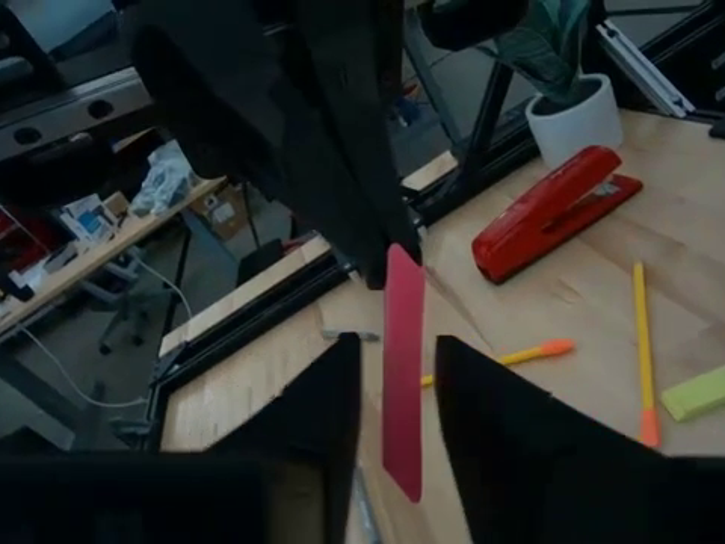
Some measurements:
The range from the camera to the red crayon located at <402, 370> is 95 mm.
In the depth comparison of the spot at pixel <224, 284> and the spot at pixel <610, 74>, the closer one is the spot at pixel <610, 74>.
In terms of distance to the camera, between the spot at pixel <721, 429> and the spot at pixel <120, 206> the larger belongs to the spot at pixel <120, 206>.
